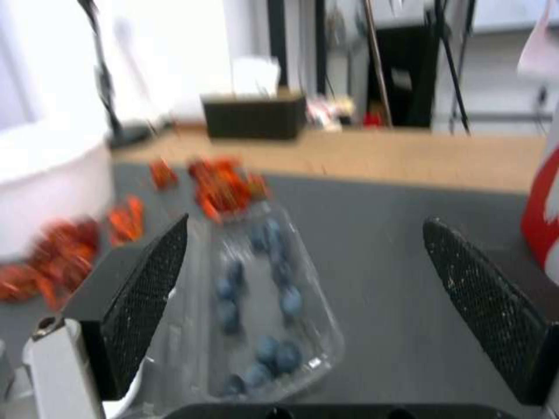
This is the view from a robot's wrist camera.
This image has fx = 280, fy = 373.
The estimated depth of the surface at (278, 115) from the camera is 60.8 cm.
Looking at the surface at (211, 295) and the surface at (58, 176), the camera sits closer to the surface at (211, 295).
The estimated depth of the surface at (28, 81) from the camera is 101.1 cm.
The surface at (396, 337) appears at a camera distance of 23.6 cm.
The distance from the camera to the surface at (241, 325) comes out to 26.1 cm.
The depth at the surface at (413, 251) is 31.5 cm.
